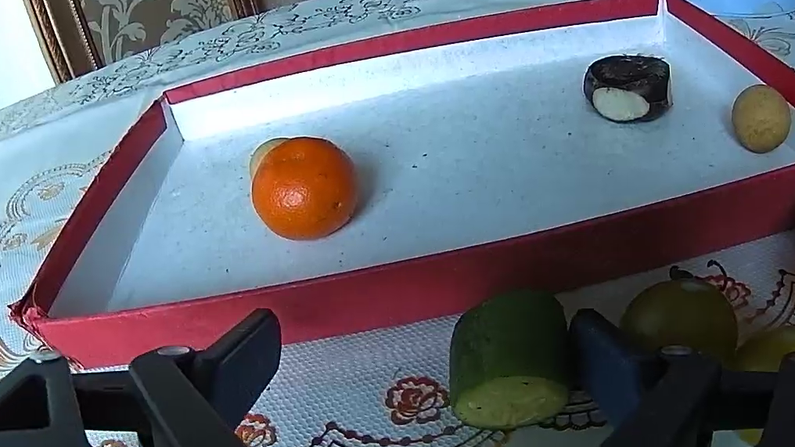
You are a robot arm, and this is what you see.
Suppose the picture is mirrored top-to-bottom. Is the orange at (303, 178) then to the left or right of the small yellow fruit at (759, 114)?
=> left
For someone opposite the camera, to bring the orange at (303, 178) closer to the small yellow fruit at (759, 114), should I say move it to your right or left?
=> left
